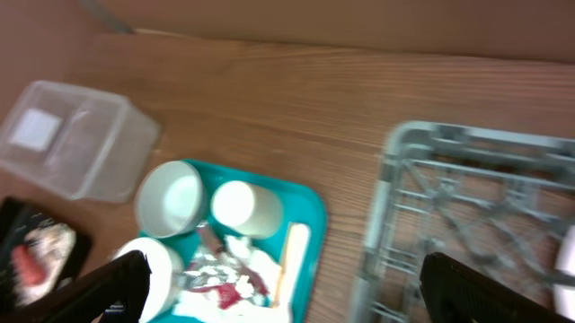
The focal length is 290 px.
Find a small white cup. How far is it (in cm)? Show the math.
Position in the image: (246, 205)
Endpoints: (238, 232), (256, 185)
Size in pixels = √((256 − 238)² + (232 − 185)²) = 50 px
Real size ≈ 6.2 cm
Depth = focal length × real size / size in pixels = 290 × 6.2 / 50 = 36.0 cm
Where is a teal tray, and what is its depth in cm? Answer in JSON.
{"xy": [304, 207], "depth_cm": 41.2}
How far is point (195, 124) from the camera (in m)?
0.542
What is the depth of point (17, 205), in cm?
62.5
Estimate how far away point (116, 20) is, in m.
0.714
